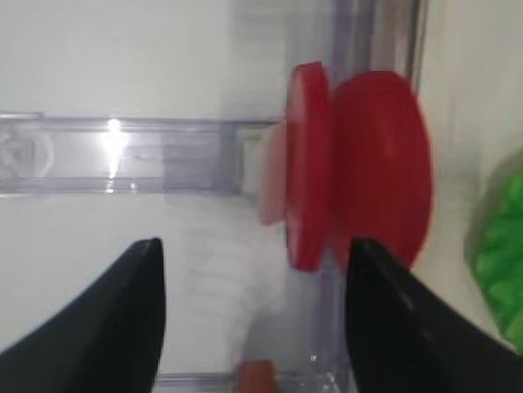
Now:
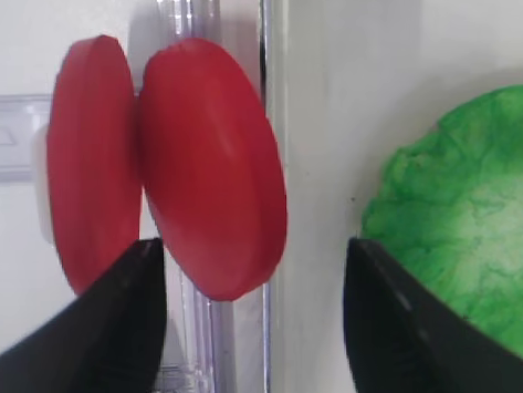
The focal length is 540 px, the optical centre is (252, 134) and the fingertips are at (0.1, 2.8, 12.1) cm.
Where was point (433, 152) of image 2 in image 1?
out of view
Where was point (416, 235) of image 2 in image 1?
out of view
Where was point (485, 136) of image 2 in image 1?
out of view
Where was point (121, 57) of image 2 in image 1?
[326, 80]
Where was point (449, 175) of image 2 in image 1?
out of view
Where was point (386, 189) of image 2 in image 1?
[503, 205]
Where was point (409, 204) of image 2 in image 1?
[521, 219]
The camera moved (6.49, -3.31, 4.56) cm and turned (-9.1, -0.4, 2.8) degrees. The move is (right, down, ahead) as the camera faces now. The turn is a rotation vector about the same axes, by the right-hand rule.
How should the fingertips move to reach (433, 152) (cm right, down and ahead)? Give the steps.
In image 1: out of view, so can't triangulate
Depth by eye ≈ 19.4 cm
Right of the camera = (x - centre x) * depth / focal length = (433 - 252) * 19.4 / 540 = 6.5 cm
Down from the camera = (y - centre y) * depth / focal length = (152 - 134) * 19.4 / 540 = 0.6 cm
From the fingertips = (right, down, depth) - fingertips = (6.5, 0.6, 19.4) - (0.1, 2.8, 12.1) = (6.4, -2.2, 7.3) cm
Between the fingers? no
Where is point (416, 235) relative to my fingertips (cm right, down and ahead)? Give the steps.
In image 1: out of view, so can't triangulate
Depth by eye ≈ 20.6 cm
Right of the camera = (x - centre x) * depth / focal length = (416 - 252) * 20.6 / 540 = 6.3 cm
Down from the camera = (y - centre y) * depth / focal length = (235 - 134) * 20.6 / 540 = 3.9 cm
From the fingertips = (right, down, depth) - fingertips = (6.3, 3.9, 20.6) - (0.1, 2.8, 12.1) = (6.2, 1.1, 8.5) cm
Between the fingers? no
